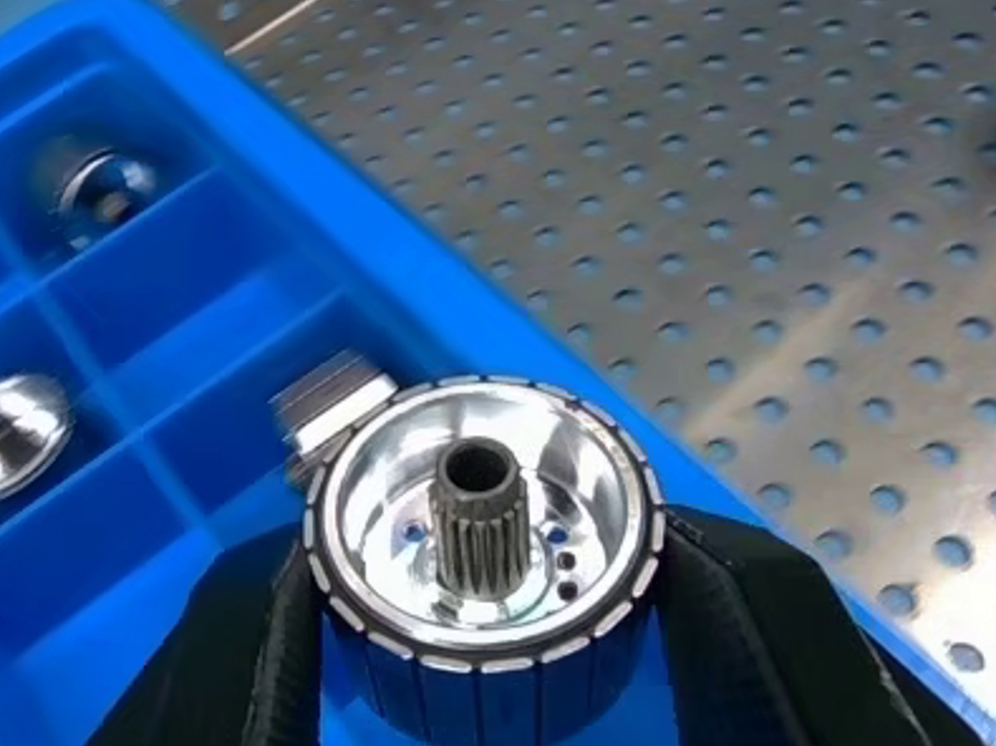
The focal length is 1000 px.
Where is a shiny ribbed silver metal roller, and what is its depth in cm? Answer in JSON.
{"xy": [482, 527], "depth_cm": 9.4}
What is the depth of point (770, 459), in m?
0.234
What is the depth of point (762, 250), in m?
0.268
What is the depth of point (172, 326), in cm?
26.7
